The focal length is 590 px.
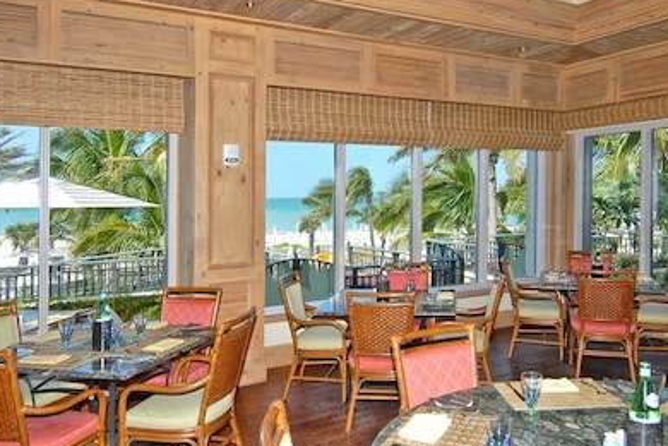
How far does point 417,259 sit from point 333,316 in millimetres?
2475

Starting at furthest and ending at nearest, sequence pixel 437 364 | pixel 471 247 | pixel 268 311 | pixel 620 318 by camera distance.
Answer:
pixel 471 247, pixel 268 311, pixel 620 318, pixel 437 364

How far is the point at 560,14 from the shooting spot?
547 cm

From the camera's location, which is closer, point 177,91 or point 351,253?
point 177,91

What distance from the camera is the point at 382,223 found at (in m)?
6.62

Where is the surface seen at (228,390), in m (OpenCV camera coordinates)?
(-0.57, 0.92, 3.31)

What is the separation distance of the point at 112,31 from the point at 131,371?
2.96 metres

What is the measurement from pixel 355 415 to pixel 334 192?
102 inches

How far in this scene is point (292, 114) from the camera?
559 cm

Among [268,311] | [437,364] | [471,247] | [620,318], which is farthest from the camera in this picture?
[471,247]

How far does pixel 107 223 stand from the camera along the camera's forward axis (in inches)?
208

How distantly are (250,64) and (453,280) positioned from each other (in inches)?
136

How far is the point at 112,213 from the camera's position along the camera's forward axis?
17.4ft

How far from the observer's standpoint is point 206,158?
5112mm

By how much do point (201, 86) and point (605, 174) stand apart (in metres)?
4.80

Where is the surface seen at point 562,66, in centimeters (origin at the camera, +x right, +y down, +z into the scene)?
(272, -186, 675)

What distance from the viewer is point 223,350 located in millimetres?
3046

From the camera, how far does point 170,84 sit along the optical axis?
5.10 meters

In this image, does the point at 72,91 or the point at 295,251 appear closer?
the point at 72,91

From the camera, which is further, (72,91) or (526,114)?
(526,114)

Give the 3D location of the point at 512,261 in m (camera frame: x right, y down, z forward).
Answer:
(2.28, 0.49, 7.27)

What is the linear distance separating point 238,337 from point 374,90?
3356 mm

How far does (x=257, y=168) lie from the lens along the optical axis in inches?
209
